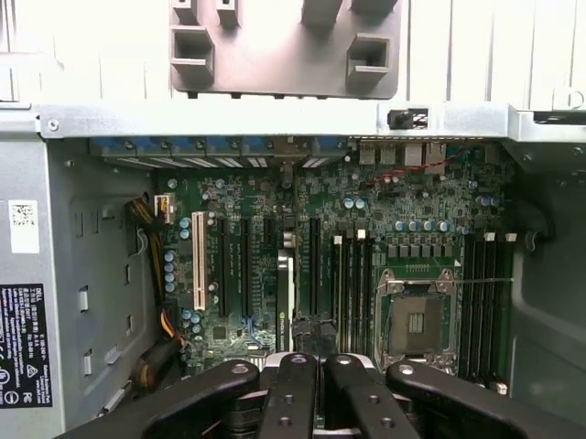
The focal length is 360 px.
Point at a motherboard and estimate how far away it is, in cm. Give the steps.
Location: (367, 251)
Opposite edges: (164, 253), (509, 261)
Apparent span = √((509 - 164)² + (261 - 253)²) = 345 px
Real span ≈ 31.5 cm
Depth = focal length × real span / apparent span = 360 × 31.5 / 345 = 32.9 cm
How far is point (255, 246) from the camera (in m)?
0.325
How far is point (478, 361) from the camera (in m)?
0.340
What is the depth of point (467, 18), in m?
0.337
